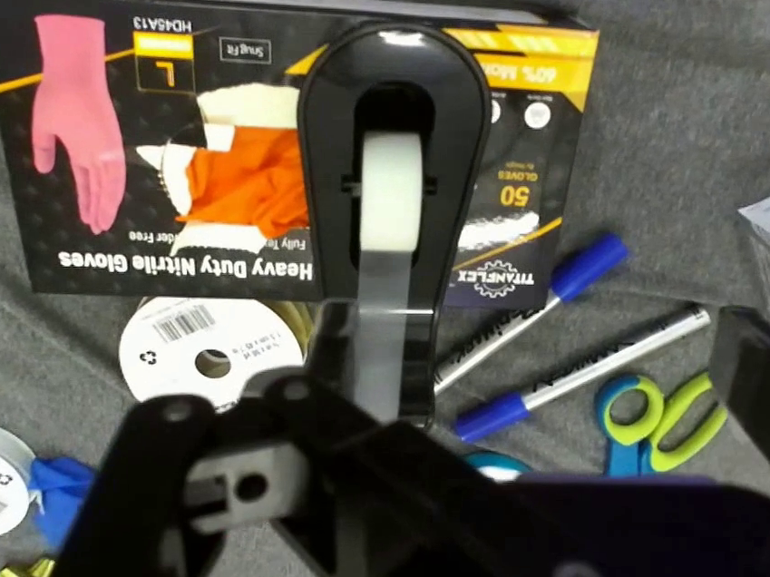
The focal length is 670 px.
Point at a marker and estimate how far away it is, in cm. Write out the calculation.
Position in the image: (504, 411)
Endpoints: (457, 433), (709, 315)
Size in the image = sqrt((709 - 457)**2 + (433 - 315)**2) = 278 px
Actual size ~ 16.6 cm
Depth = focal length * actual size / size in the image = 670 * 16.6 / 278 = 40.0 cm
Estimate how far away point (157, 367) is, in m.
0.372
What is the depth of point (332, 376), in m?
0.124
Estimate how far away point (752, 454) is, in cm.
45.3
